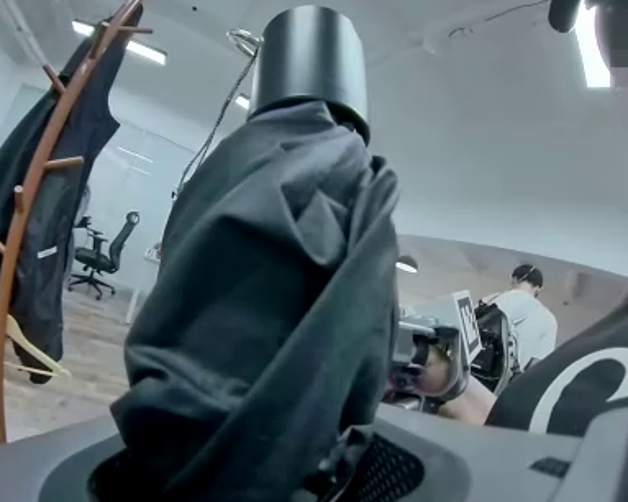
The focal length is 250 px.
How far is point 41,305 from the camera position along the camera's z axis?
0.371m

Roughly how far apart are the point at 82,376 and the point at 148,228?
2.533 meters

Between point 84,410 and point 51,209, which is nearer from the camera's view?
point 51,209

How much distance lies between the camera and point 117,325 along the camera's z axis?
1986mm

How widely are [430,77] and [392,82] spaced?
460mm

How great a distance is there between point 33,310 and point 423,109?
3.753m

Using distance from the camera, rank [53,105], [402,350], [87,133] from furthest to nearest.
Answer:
[87,133] → [53,105] → [402,350]

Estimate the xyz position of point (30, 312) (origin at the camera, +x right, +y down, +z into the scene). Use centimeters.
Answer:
(-68.1, 13.2, 34.4)

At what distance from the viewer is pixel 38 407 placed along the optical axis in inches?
23.97

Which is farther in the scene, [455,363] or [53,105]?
[53,105]

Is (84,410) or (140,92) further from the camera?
(140,92)

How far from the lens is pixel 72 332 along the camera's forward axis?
141.6cm

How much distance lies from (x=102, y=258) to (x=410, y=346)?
3.676 metres

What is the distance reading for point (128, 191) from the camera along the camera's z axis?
2.937 meters

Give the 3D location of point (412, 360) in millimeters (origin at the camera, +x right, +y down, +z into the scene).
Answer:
(85, 88, 195)

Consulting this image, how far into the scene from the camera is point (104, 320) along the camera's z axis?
192.1cm

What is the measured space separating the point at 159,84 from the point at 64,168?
3.908 meters

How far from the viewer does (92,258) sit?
7.878ft

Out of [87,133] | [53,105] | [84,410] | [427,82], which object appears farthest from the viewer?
[427,82]

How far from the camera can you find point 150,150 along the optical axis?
10.196 feet

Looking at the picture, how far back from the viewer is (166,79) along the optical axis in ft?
9.833

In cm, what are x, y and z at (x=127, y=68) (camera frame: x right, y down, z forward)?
(-254.6, -286.5, 261.5)

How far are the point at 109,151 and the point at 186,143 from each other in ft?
3.902
